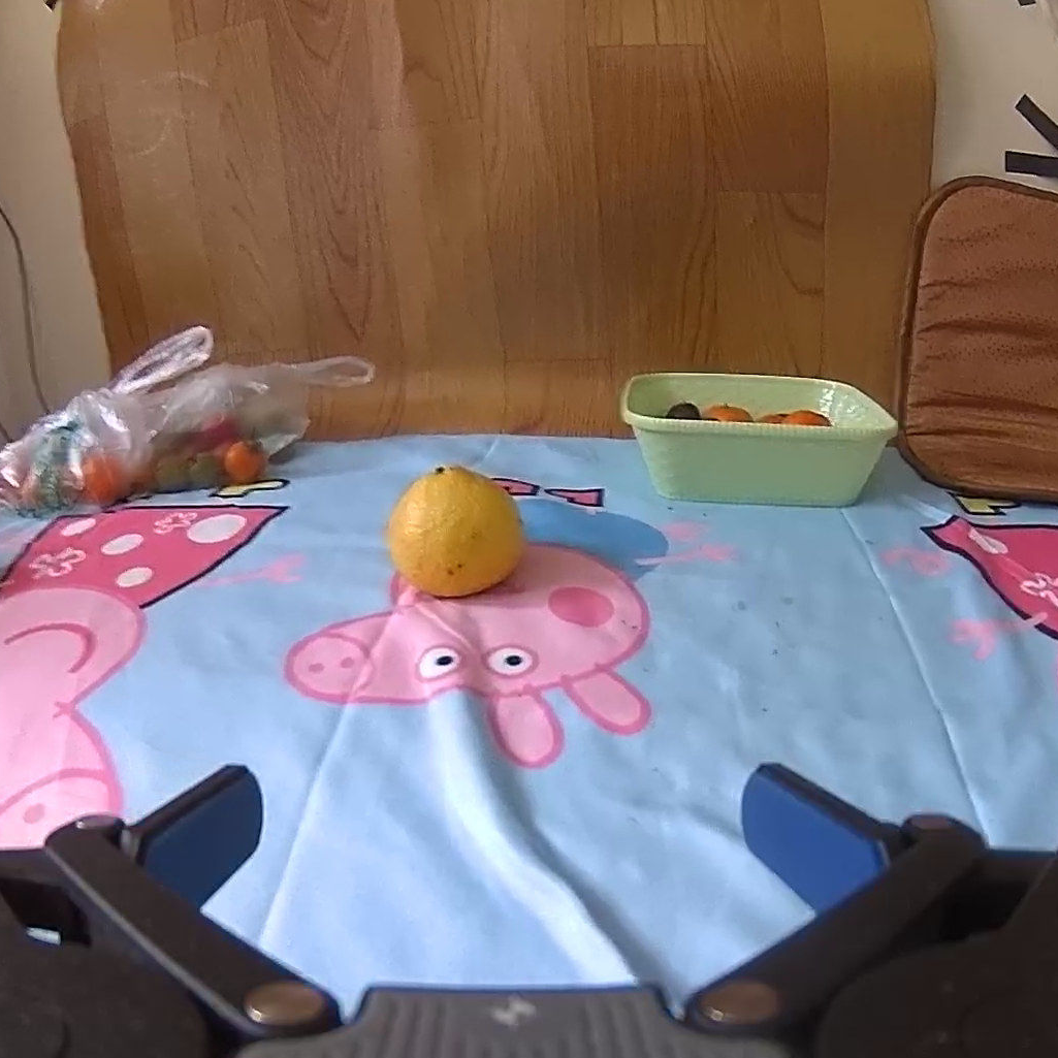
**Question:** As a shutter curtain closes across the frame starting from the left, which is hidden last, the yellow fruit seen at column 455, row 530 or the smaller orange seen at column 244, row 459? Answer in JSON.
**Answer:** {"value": "the yellow fruit"}

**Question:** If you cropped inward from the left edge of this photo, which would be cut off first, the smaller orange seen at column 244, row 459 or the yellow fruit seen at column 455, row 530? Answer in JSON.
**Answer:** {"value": "the smaller orange"}

